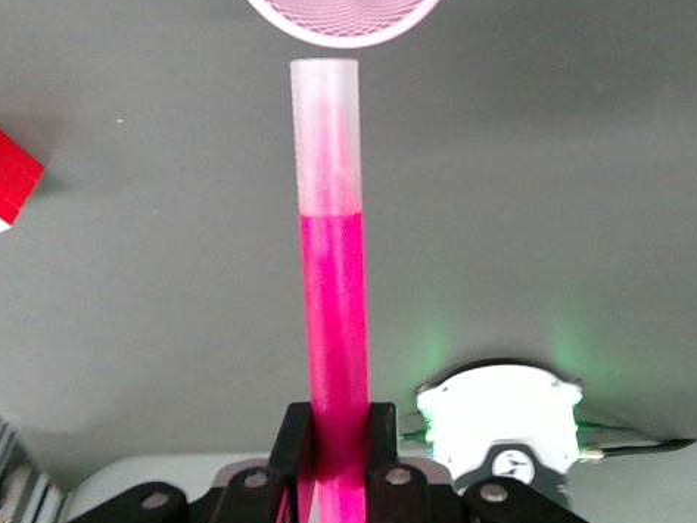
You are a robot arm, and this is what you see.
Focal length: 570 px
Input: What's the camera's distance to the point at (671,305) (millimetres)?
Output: 529 mm
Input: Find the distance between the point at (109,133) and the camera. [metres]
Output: 0.407 m
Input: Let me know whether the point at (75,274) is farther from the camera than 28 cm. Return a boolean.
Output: true
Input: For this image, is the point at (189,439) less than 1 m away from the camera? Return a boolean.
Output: true
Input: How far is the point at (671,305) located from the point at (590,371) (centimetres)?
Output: 13.6 cm
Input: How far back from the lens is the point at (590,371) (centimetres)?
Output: 63.1 cm
